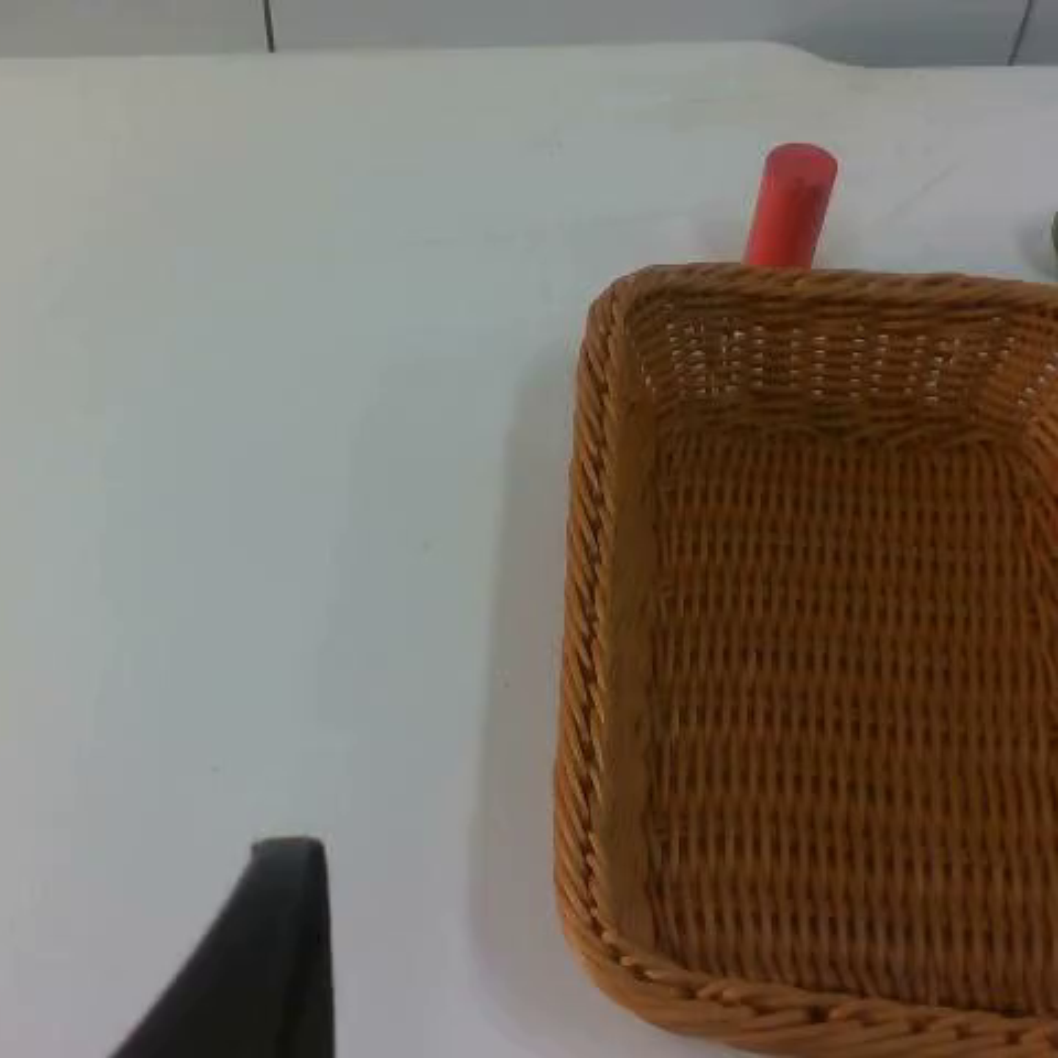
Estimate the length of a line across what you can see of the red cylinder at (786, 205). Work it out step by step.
Real span ~ 2.9 cm
Edge pixels: (759, 199), (826, 214)
Span in pixels = sqrt((826 - 759)**2 + (214 - 199)**2) = 69 px
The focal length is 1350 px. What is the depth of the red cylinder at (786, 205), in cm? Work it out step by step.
Depth = focal length * real span / span in pixels = 1350 * 2.9 / 69 = 56.7 cm
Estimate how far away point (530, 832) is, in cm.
44.7
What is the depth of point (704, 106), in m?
0.725
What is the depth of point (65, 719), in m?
0.485
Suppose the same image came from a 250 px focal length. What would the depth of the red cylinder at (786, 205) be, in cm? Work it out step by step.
Depth = focal length * real span / span in pixels = 250 * 2.9 / 69 = 10.5 cm
